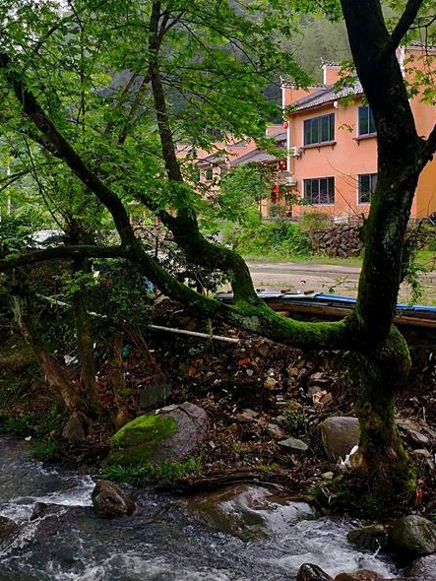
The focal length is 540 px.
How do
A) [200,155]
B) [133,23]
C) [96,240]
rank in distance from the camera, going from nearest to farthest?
[133,23] → [200,155] → [96,240]

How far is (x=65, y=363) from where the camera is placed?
402 inches

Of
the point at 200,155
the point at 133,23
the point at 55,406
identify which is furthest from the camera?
the point at 55,406

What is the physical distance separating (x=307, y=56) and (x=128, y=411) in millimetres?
26320

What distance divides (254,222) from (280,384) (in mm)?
2980

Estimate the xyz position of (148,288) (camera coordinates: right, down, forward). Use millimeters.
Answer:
(-1271, -56, 9836)

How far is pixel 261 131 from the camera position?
5.95m

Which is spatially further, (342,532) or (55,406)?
(55,406)

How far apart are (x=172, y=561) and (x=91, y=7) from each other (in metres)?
5.63

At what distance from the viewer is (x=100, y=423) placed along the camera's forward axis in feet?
28.8

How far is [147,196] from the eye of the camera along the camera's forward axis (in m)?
5.88

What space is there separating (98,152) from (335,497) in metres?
4.68

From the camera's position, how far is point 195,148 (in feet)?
19.7

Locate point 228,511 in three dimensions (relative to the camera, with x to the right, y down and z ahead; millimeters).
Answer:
(109, 2499, 6547)

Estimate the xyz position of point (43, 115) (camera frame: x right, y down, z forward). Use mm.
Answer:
(-1651, -1652, 4926)

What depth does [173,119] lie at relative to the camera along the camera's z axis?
19.3 feet

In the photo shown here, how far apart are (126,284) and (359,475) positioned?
183 inches

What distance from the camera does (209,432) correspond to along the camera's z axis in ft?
25.9

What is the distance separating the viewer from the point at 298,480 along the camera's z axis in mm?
6919

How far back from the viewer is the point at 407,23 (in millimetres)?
4090

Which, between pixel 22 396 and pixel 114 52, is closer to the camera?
pixel 114 52

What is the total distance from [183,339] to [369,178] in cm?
1567

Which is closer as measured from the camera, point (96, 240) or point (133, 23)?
point (133, 23)
